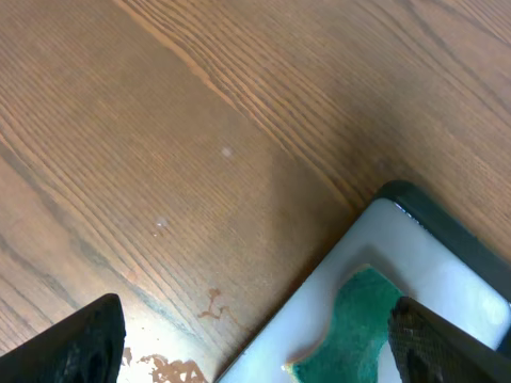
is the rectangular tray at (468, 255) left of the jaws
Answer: no
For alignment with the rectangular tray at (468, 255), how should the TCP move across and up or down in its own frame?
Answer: It's 197 mm right and 122 mm down.
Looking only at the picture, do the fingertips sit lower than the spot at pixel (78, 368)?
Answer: No.
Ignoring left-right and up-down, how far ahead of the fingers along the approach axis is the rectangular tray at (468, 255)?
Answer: It's 191 mm.
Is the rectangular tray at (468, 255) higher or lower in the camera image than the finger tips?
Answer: The rectangular tray at (468, 255) is higher in the camera image.
